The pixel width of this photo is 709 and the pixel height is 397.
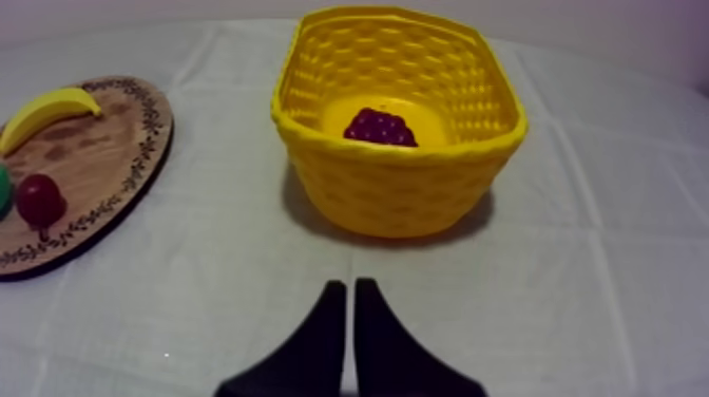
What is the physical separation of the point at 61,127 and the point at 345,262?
15.58 inches

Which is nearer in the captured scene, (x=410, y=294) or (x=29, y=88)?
(x=410, y=294)

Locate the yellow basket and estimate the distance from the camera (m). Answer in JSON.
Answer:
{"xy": [401, 184], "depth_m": 0.248}

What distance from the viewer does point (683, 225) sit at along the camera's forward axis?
325 millimetres

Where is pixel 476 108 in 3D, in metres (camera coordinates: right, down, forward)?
(0.100, -0.084, 0.357)

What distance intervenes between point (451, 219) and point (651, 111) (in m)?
0.404

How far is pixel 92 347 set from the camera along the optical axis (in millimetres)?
241

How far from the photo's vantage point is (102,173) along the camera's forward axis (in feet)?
1.142

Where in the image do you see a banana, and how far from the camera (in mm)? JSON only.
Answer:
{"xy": [46, 113], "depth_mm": 381}

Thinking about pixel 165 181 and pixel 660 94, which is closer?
pixel 165 181

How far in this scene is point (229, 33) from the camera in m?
0.561

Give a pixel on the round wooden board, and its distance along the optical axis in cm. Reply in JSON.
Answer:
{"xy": [99, 158], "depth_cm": 36.5}

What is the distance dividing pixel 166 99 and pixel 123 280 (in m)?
0.229

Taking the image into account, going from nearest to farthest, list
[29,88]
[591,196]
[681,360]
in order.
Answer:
[681,360], [591,196], [29,88]

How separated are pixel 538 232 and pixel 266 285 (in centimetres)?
22.4

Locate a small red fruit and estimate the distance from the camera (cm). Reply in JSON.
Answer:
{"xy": [40, 199], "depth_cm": 28.3}

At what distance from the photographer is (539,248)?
12.30 inches

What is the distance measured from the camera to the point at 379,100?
43.7 cm

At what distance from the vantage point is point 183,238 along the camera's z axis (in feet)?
1.038

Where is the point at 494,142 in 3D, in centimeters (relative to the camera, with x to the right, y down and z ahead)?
(7.6, -3.5, 23.4)

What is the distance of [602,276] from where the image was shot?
291mm
